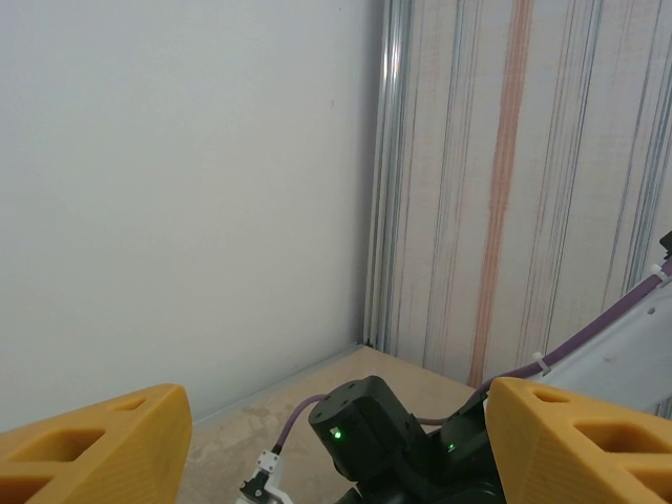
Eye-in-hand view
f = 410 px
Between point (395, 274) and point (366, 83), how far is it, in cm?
roughly 43.4 cm
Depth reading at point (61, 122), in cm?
Close to 50.0 cm.
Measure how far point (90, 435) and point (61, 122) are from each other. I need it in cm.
Best guess: 55.3 cm.
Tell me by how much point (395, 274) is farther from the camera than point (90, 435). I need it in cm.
86.6 cm farther.
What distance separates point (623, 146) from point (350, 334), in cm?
It comes to 69.0 cm.
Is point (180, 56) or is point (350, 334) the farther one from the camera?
The farther one is point (350, 334).
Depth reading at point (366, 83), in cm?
I'd say 91.1 cm.
